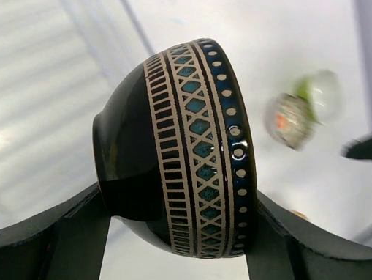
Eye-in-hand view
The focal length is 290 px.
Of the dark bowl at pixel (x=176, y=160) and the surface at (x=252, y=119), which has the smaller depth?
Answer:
the dark bowl at pixel (x=176, y=160)
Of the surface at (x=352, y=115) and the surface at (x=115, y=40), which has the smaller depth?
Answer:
the surface at (x=115, y=40)
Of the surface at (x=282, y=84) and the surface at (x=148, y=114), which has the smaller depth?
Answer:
the surface at (x=148, y=114)
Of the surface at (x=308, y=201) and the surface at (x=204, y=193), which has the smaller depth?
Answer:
the surface at (x=204, y=193)
